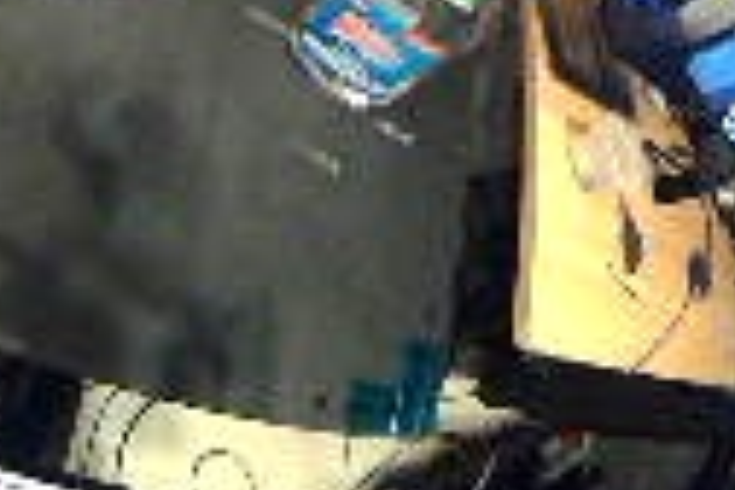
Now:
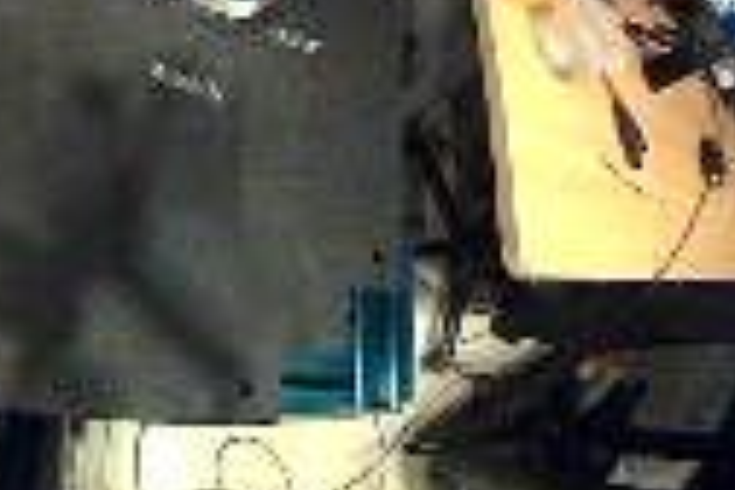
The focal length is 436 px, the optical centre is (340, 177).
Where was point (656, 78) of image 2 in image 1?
[663, 195]
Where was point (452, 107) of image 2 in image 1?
[473, 191]
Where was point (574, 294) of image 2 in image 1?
[561, 374]
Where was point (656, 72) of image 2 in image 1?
[664, 190]
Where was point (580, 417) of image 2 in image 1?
[540, 489]
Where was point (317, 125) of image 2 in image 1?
[400, 204]
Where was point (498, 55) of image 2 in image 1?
[537, 159]
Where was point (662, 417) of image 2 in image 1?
out of view
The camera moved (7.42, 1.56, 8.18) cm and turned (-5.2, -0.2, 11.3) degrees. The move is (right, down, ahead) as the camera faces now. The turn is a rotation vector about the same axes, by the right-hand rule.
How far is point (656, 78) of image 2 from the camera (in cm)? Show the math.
Match in image 1: (663, 195)
Lens distortion: too large to triangulate
Depth ≈ 67.5 cm
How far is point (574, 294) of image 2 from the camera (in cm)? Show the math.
Match in image 1: (561, 374)
Lens distortion: too large to triangulate
Depth ≈ 68.9 cm
